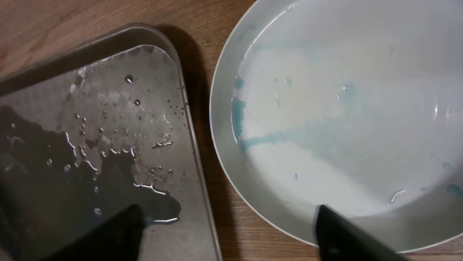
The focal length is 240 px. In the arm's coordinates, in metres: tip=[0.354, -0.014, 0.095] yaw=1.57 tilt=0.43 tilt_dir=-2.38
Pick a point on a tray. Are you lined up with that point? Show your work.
Tray: pixel (86, 109)
Where the gripper would land: (266, 159)
Gap right in the image ≈ -0.194 m
Gap up in the image ≈ 0.036 m
Image right, in the arm's axes = (cos(yaw), sin(yaw)) = (cos(1.57), sin(1.57)) = (0.001, 1.000)
Image up, in the arm's axes = (-sin(yaw), cos(yaw)) = (-1.000, 0.001)
Move = gap right * image right + gap up * image up = -0.194 * (0.001, 1.000) + 0.036 * (-1.000, 0.001) = (-0.036, -0.194) m
New position = tip + move = (0.354, -0.014) + (-0.036, -0.194) = (0.318, -0.208) m
Distance to move = sqrt((-0.036)^2 + (-0.194)^2) = 0.197 m
Lined up (within 0.02 m)? 0.197 >= 0.02, so no
